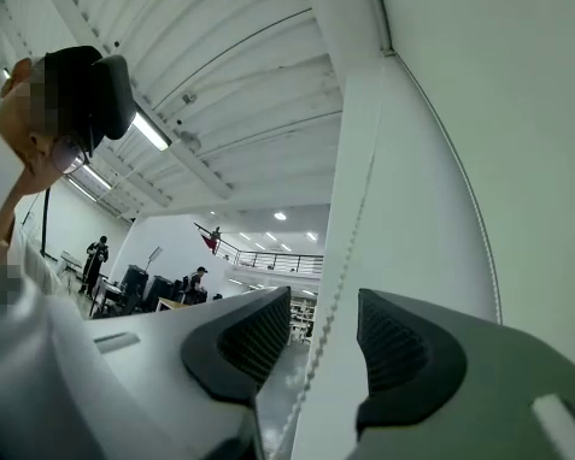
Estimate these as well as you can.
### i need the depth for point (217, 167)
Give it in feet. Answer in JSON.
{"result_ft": 6.8}

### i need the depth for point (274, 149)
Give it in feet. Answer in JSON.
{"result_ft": 5.3}

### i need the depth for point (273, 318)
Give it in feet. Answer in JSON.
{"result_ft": 0.3}

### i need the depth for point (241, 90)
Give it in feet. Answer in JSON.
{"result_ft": 3.7}

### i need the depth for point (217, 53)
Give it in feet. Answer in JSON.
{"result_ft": 3.0}

